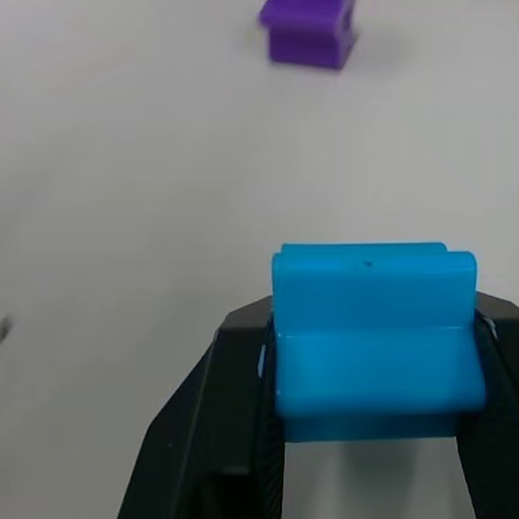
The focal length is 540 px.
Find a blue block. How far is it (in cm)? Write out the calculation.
Position in the image: (378, 341)
Endpoints: (277, 343), (474, 337)
Apparent size = √((474 - 277)² + (343 - 337)²) = 197 px
Real size ≈ 2.9 cm
Depth = focal length · real size / apparent size = 540 · 2.9 / 197 = 7.9 cm
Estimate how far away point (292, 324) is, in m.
0.079
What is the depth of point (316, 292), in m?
0.077
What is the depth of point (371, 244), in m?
0.081
